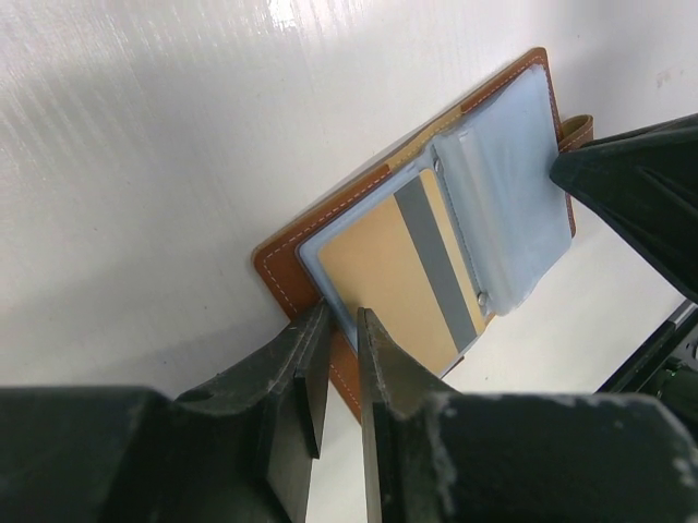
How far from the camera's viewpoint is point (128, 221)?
11.3 centimetres

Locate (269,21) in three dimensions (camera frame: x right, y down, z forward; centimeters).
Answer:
(-2.2, -6.7, 11.9)

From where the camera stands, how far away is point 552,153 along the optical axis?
19.0cm

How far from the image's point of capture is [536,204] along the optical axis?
0.190 metres

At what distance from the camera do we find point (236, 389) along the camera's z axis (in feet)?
0.249

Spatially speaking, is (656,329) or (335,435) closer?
(335,435)

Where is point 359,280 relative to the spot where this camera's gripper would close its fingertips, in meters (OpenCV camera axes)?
(0.008, -0.009, 0.004)

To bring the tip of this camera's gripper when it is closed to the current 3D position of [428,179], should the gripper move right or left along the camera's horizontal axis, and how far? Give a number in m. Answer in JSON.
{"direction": "right", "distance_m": 0.034}

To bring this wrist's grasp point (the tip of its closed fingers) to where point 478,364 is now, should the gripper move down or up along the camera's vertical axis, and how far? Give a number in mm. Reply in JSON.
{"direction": "down", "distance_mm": 37}

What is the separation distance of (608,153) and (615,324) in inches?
7.23

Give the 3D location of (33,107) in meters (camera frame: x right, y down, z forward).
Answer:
(-0.072, -0.035, 0.097)

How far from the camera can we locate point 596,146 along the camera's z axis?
173 millimetres

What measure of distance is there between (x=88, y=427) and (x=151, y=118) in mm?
97

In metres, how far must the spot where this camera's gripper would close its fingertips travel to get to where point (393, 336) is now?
0.032

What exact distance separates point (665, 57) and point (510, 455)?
30.0 centimetres

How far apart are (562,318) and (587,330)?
38 millimetres

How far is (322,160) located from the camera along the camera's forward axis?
0.139m

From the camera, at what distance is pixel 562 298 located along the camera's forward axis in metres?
0.248

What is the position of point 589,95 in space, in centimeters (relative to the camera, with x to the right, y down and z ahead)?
(11.9, -8.2, 20.8)

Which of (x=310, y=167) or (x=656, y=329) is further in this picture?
(x=656, y=329)

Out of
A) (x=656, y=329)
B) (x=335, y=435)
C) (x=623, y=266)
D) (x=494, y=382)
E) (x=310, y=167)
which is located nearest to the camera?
(x=310, y=167)

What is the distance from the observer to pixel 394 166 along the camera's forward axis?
0.152 metres

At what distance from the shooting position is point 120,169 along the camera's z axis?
0.358 feet

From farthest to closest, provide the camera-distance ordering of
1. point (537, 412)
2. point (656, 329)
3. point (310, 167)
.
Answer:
point (656, 329), point (310, 167), point (537, 412)

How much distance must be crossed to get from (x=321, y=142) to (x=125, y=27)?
0.195 ft

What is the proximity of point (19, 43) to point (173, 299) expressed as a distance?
0.070 m

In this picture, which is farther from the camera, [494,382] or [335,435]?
[494,382]
